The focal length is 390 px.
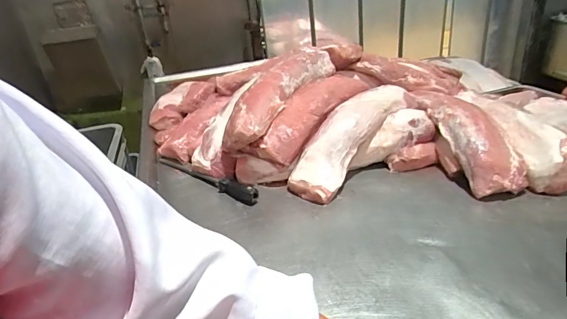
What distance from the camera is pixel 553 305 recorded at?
2.038ft

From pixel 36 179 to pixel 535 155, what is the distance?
0.993 metres

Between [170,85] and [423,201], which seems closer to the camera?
[423,201]

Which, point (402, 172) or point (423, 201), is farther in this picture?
point (402, 172)

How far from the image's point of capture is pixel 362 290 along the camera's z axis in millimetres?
668

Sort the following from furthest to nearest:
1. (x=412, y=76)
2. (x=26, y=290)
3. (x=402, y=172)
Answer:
(x=412, y=76), (x=402, y=172), (x=26, y=290)

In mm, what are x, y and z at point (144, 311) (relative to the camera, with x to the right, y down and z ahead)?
(-93, 101, 260)

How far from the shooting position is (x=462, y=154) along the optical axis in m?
0.940

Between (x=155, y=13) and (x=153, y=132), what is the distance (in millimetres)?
1438

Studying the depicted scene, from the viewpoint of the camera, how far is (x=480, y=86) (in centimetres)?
216.0

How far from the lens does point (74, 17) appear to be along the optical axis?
2396 millimetres

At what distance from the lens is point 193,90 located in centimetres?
151.3

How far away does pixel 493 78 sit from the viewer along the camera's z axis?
7.076 feet

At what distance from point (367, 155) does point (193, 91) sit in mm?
773

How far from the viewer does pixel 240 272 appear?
1.056 ft

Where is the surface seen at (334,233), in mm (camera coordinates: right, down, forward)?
(108, 157, 825)

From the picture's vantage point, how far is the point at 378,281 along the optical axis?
68.6 centimetres

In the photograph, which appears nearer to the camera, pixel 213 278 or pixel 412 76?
pixel 213 278

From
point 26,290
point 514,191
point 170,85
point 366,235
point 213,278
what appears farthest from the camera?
point 170,85

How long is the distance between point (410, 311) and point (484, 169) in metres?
0.419

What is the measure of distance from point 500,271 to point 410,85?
0.703 m

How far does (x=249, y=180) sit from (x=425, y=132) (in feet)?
1.606

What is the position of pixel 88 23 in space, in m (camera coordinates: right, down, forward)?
(-1.169, -0.813, 2.338)
